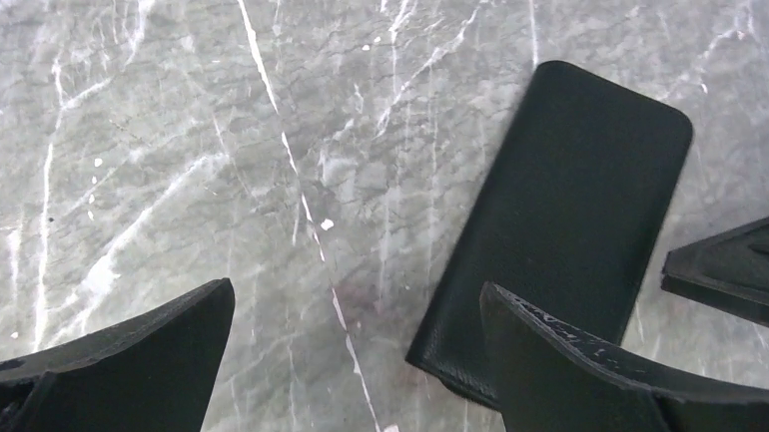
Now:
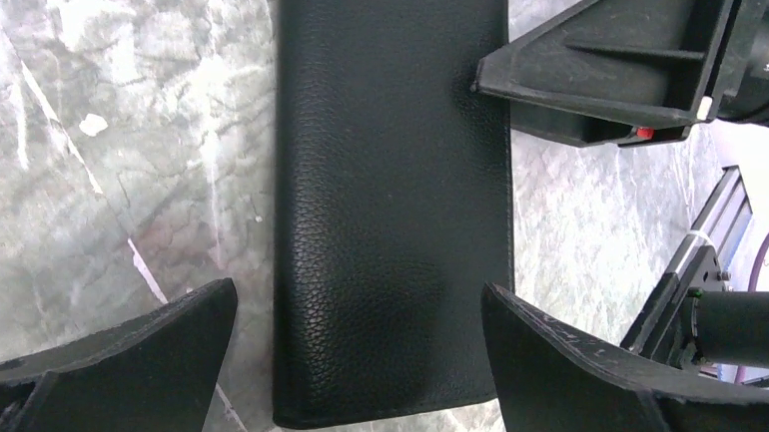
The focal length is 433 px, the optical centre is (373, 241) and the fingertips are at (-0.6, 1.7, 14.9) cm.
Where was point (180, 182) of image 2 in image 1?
[364, 259]
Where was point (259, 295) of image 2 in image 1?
[399, 336]
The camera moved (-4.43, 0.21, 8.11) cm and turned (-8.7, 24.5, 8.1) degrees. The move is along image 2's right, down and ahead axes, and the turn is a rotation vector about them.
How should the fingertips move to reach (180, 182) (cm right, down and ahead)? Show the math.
Same point in image 1: (364, 259)
Lens distortion: small
Without the rotation = (364, 259) rotated by (8.7, -24.5, -8.1) degrees = (162, 206)
Parallax in y = 206 - 182 = 24 px
Pixels from centre = 206 - 241 = -35 px
Depth = (focal length × move down - pixels from centre × move ahead) / parallax = (433 × 0.21 - (-35) × 8.11) / 24 = (90.93 - (-283.85)) / 24 = 374.78 / 24 = 15.6 cm
Right of the camera = (x - centre x) × depth / focal length = (180 - 373) × 15.6 / 433 = -7.0 cm
Down from the camera = (y - centre y) × depth / focal length = (182 - 241) × 15.6 / 433 = -2.1 cm
Offset = (right, down, depth) - fingertips = (-7.0, -2.1, 15.6) - (-0.6, 1.7, 14.9) = (-6.4, -3.8, 0.7) cm
Between the fingers? no
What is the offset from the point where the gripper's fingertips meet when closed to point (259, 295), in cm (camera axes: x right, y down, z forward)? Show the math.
Same point in image 1: (399, 336)
Lens distortion: small
Without the rotation = (399, 336) rotated by (8.7, -24.5, -8.1) degrees = (218, 281)
Parallax in x = 218 - 259 = -41 px
Pixels from centre = 218 - 373 = -155 px
Depth = (focal length × move right - pixels from centre × move ahead) / parallax = (433 × (-4.43) - (-155) × 8.11) / (-41) = (-1918.19 - (-1257.05)) / (-41) = -661.14 / (-41) = 16.1 cm
Right of the camera = (x - centre x) × depth / focal length = (259 - 373) × 16.1 / 433 = -4.2 cm
Down from the camera = (y - centre y) × depth / focal length = (295 - 241) × 16.1 / 433 = 2.0 cm
Offset = (right, down, depth) - fingertips = (-4.2, 2.0, 16.1) - (-0.6, 1.7, 14.9) = (-3.6, 0.3, 1.2) cm
Between the fingers? maybe
